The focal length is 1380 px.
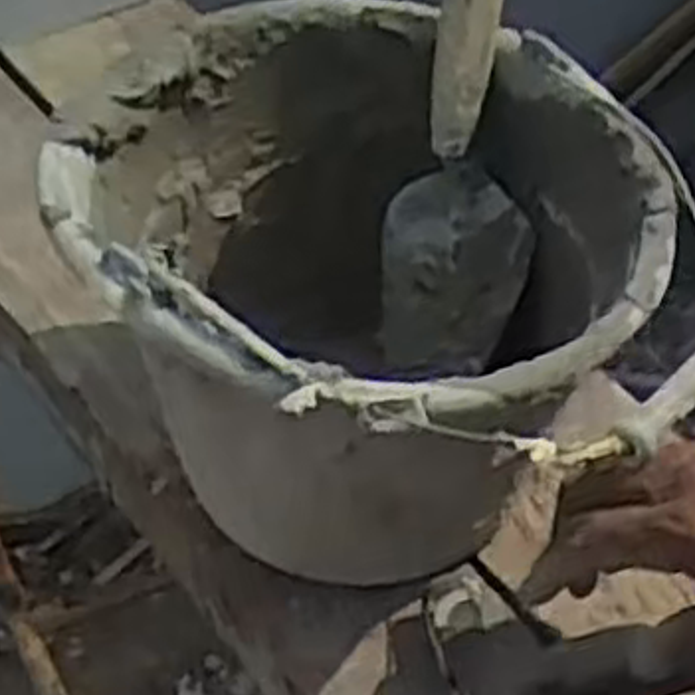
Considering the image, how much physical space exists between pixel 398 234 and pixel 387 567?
0.596 ft

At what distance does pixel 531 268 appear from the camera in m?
0.733

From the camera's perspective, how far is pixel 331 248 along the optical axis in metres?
0.808

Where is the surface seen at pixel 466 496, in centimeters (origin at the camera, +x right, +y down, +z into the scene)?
(5.8, 7.3, 67.7)

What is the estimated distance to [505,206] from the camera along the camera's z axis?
0.734 metres

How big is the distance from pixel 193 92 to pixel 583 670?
1.170ft

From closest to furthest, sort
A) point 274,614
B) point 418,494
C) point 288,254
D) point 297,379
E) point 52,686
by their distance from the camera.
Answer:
1. point 297,379
2. point 418,494
3. point 274,614
4. point 288,254
5. point 52,686

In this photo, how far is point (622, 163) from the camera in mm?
644

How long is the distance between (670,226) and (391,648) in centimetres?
25.8

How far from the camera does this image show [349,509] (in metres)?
0.636

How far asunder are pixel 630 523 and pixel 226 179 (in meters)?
0.316

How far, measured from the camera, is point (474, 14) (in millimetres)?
670

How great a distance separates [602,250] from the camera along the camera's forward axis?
2.217ft

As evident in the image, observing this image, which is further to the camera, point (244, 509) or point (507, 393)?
point (244, 509)

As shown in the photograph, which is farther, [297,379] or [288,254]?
[288,254]

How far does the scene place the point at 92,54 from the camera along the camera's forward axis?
43.15 inches

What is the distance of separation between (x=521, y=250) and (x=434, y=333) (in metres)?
0.066

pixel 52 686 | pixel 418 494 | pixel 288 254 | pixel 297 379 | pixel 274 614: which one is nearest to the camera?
pixel 297 379

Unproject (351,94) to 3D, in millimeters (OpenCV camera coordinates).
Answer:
(2, -138, 755)

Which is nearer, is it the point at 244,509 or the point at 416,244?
the point at 244,509

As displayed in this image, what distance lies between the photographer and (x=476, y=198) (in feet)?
2.433

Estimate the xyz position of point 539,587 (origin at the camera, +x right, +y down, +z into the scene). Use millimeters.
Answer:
(85, 106, 605)

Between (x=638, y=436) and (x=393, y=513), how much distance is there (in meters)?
0.177
